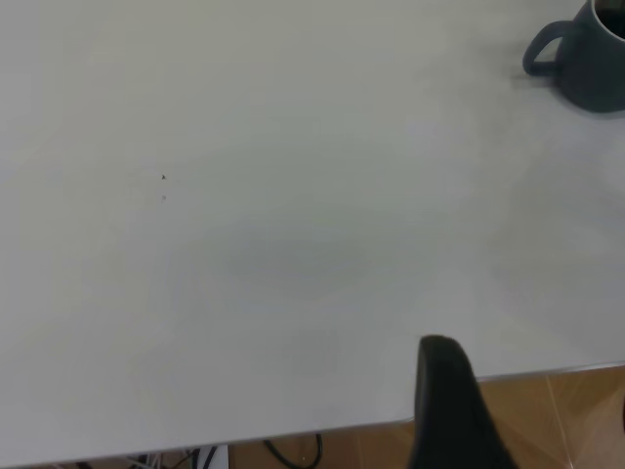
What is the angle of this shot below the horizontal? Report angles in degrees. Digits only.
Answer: 65
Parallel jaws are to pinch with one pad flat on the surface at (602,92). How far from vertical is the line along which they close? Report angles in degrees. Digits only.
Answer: 78
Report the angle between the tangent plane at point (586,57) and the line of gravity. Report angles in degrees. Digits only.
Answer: 7
